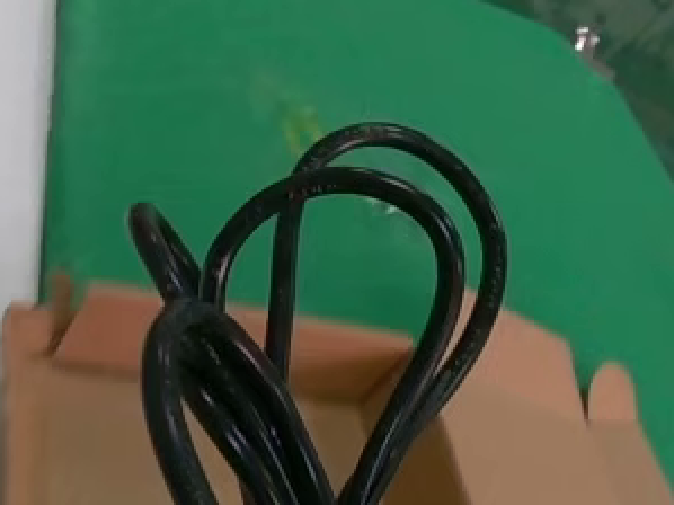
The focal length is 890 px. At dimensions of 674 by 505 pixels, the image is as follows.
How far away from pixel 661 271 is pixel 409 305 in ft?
0.986

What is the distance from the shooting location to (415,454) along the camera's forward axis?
0.438 meters

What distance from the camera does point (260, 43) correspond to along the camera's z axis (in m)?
0.653

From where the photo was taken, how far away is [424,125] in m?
0.703

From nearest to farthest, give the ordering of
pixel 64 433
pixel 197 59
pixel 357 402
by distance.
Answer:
pixel 64 433
pixel 357 402
pixel 197 59

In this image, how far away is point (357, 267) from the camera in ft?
1.812

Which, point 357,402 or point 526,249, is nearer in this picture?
point 357,402

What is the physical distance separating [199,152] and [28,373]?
0.706ft

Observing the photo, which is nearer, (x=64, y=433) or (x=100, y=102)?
(x=64, y=433)

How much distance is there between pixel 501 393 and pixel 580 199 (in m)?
0.308

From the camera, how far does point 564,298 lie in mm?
656

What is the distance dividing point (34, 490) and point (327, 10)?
0.509m

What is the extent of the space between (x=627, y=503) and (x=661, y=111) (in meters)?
3.001

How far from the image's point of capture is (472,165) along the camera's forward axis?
0.703m

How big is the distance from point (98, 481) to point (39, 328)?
70mm

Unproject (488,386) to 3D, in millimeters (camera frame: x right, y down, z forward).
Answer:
(82, 74, 496)

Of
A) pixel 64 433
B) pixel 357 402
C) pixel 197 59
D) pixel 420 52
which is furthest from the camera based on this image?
pixel 420 52

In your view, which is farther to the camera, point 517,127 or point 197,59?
point 517,127

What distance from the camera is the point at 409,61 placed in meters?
0.754

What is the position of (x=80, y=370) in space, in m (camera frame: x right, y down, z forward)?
(-0.117, 0.054, 0.394)

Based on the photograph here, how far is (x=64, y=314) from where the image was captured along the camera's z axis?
0.372m

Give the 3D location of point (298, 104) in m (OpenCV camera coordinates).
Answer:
(-0.028, -0.105, 0.630)

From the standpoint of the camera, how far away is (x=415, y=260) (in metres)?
0.585
